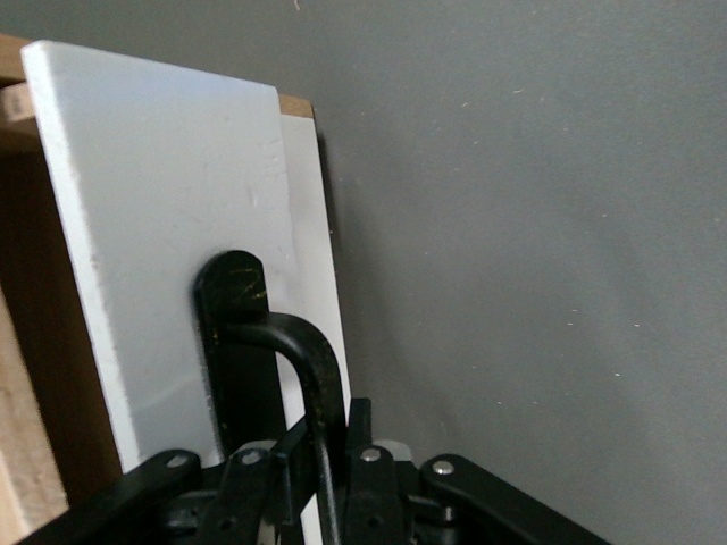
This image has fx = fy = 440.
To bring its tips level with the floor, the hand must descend 145 millimeters.
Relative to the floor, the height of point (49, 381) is 165 millimeters.
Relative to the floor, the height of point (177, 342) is 185 millimeters.
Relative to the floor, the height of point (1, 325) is 204 millimeters.
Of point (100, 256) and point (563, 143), point (100, 256) is higher.
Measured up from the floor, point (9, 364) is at 205 millimeters.
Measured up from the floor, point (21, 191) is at 154 millimeters.
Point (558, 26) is 0 millimeters above the floor.
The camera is 274 millimeters above the floor.
